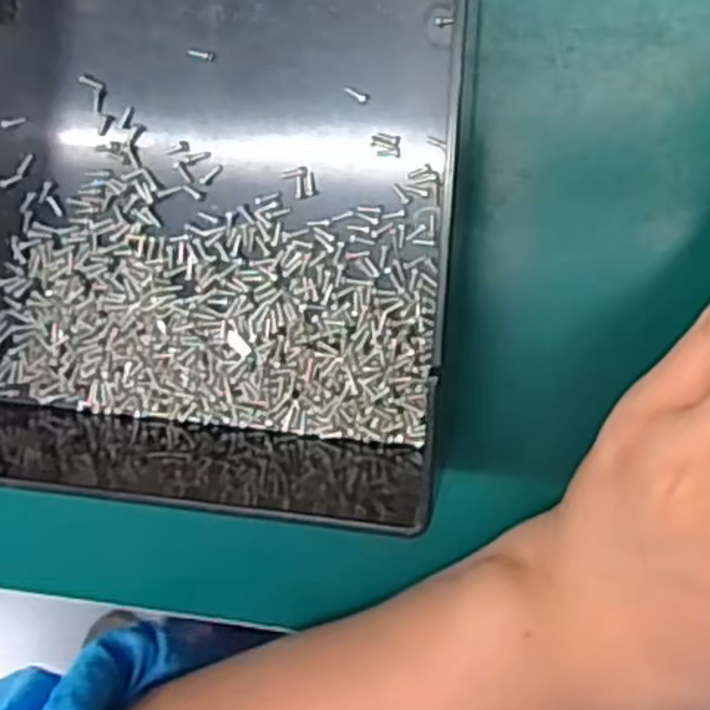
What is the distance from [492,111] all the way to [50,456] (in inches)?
6.82

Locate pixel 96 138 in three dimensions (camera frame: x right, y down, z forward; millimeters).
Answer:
(-79, -67, 263)

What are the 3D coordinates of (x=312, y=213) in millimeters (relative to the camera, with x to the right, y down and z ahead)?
(-13, -43, 253)

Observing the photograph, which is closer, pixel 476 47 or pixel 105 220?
pixel 476 47

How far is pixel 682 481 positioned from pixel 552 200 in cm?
9.3

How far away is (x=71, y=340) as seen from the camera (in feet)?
0.908

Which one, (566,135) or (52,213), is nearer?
(566,135)

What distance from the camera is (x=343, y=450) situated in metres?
0.266

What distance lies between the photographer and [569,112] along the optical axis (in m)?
0.238

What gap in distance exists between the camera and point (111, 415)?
0.280m

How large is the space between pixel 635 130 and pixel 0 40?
0.649 feet

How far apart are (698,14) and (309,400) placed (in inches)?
6.26

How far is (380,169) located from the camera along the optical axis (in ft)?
0.808

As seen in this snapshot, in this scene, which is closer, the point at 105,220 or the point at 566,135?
the point at 566,135

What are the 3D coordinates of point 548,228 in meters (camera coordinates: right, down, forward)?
(0.056, -0.037, 0.246)

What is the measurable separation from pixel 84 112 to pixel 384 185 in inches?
3.80

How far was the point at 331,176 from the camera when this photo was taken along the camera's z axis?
250 millimetres

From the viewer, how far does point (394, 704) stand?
23.7 centimetres

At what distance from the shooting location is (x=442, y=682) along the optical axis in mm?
231

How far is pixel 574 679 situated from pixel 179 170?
17.2cm

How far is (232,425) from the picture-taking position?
0.272 m
